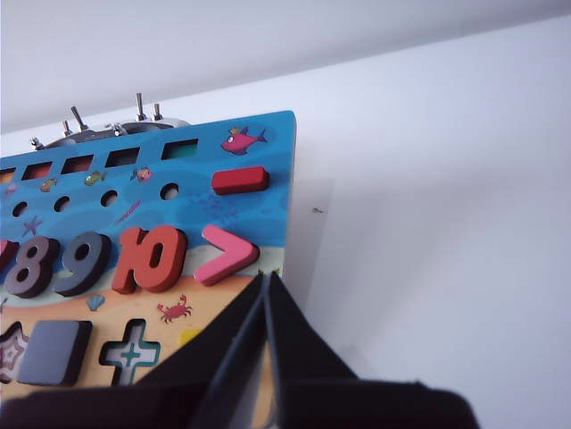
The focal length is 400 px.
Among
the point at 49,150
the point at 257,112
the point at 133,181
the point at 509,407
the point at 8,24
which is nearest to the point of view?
the point at 509,407

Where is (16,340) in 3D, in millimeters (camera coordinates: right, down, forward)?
(-163, 75, 241)

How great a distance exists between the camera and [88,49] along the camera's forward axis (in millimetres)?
580

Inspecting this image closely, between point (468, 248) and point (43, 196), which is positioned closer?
point (468, 248)

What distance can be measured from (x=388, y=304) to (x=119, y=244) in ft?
0.532

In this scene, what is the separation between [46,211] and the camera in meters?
0.281

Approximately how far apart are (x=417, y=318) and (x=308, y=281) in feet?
0.223

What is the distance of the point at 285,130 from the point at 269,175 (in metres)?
0.034

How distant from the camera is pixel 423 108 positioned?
0.375 metres

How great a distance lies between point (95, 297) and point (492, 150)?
11.23 inches

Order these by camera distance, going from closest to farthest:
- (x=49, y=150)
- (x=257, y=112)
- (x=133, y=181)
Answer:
(x=133, y=181) → (x=49, y=150) → (x=257, y=112)

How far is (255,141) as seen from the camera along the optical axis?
256mm

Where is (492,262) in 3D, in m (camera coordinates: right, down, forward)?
(0.111, 0.027, 0.225)

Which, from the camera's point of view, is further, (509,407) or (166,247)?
(166,247)

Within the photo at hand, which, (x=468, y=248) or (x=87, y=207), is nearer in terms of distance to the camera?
(x=468, y=248)

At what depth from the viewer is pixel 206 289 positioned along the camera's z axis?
0.705 feet

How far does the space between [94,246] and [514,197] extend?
0.856 feet

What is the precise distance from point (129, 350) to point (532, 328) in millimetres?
201

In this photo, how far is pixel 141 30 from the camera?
552mm

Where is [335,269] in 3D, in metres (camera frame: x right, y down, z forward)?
(0.028, 0.035, 0.250)

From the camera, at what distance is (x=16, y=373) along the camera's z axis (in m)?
0.230

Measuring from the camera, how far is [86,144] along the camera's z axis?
304 mm

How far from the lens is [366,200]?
29.3 cm
